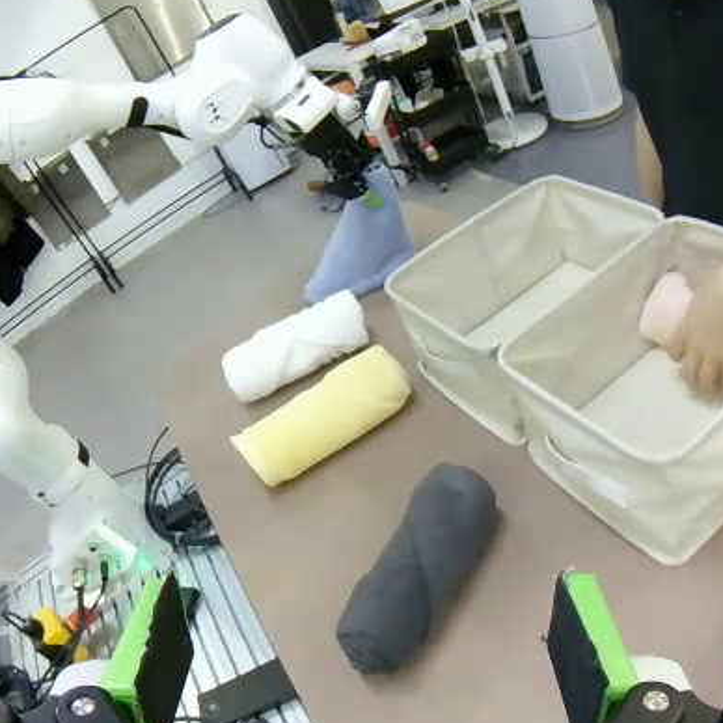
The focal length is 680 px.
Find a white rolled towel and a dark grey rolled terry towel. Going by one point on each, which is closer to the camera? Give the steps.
White rolled towel: at (295, 343), depth ~ 93.1 cm
Dark grey rolled terry towel: at (420, 569), depth ~ 57.6 cm
Depths: 57.6 < 93.1
Closer to the camera: dark grey rolled terry towel
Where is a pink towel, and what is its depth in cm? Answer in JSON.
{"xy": [669, 304], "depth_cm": 66.6}
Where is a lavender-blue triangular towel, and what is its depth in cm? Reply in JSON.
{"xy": [364, 252], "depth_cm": 101.9}
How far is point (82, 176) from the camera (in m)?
3.840
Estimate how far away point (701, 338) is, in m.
0.581
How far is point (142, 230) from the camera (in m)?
4.186
